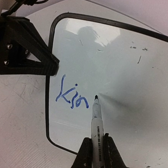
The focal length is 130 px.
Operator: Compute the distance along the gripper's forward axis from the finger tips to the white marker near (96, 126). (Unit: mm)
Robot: 10mm
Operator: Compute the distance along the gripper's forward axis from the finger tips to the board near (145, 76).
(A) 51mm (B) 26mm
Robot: (A) 51mm
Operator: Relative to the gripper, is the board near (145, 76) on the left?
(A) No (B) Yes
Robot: (A) No
